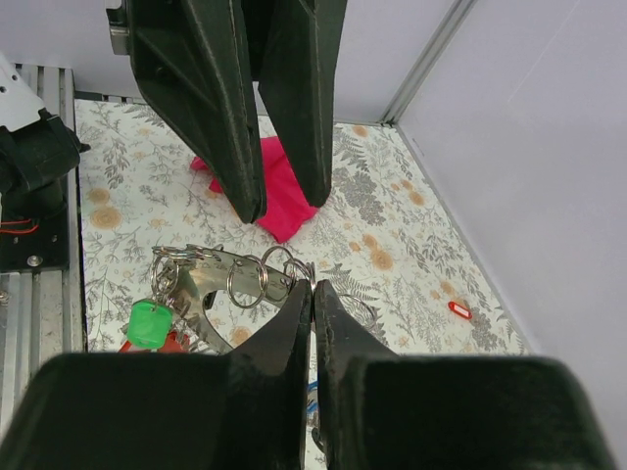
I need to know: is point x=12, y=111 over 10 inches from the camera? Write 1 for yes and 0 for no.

1

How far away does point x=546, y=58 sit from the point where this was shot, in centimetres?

67.5 centimetres from the camera.

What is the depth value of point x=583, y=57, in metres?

Depth: 0.625 metres.

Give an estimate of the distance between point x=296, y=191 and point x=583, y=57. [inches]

Approximately 20.6 inches.

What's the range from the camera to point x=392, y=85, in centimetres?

That's 94.8 centimetres.

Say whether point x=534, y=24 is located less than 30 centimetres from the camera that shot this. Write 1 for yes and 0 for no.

0

